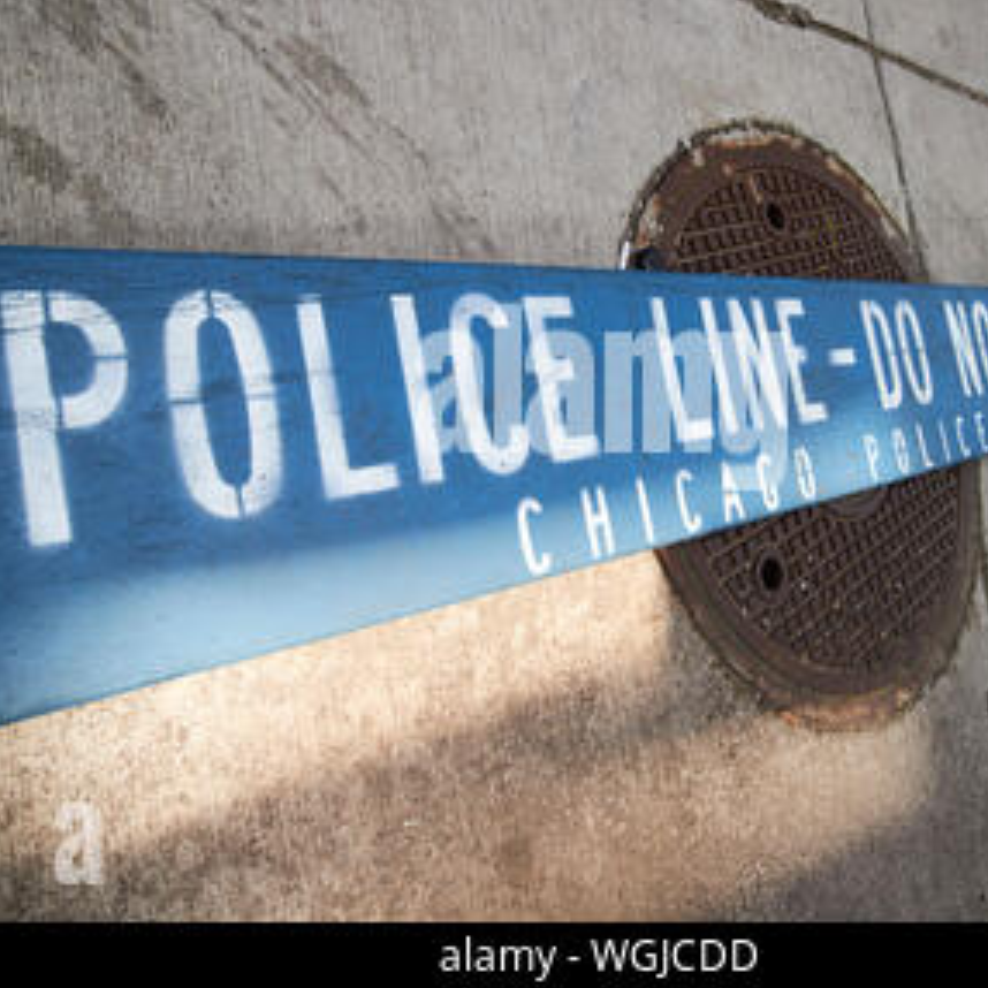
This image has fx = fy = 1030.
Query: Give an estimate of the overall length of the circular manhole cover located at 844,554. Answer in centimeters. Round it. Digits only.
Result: 64
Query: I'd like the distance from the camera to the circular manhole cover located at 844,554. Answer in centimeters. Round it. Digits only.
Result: 109
